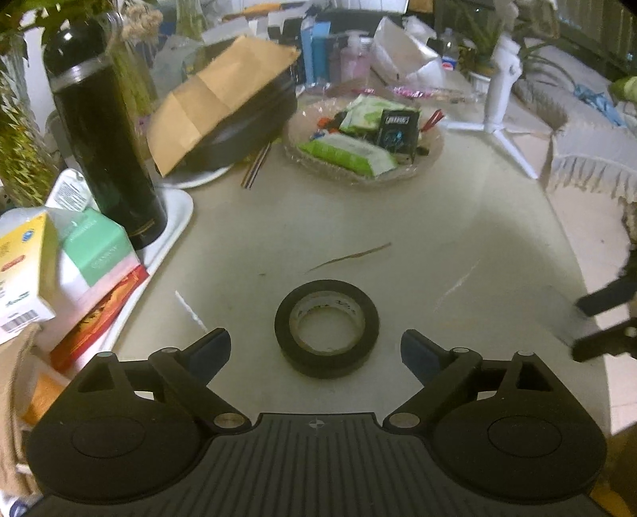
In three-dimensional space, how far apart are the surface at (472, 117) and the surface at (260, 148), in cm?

Approximately 39 cm.

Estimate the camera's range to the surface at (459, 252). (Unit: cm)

Approximately 26 cm.

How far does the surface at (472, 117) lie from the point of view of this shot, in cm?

Approximately 44 cm.

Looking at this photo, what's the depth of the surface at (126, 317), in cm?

Approximately 20 cm.

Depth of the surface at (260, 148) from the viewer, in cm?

Approximately 38 cm.

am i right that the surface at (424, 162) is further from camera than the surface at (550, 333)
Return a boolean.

True

